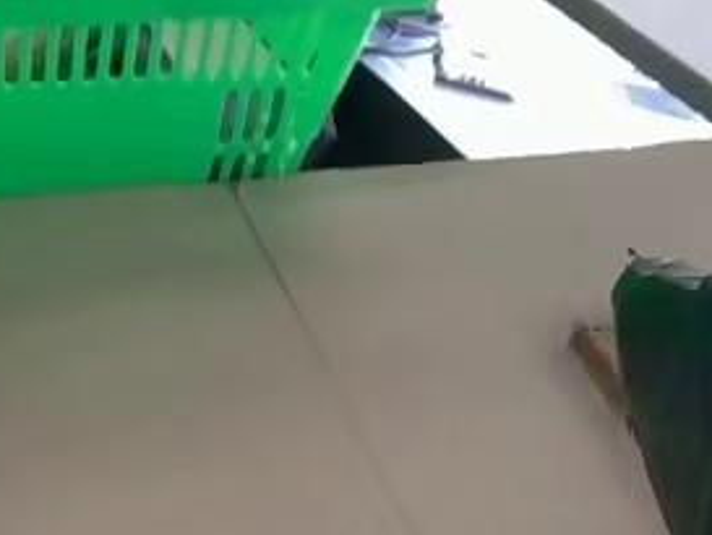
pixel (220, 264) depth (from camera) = 462mm
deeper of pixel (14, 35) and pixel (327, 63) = pixel (327, 63)
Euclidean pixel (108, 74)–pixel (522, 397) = 229mm
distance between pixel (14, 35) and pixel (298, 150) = 166mm
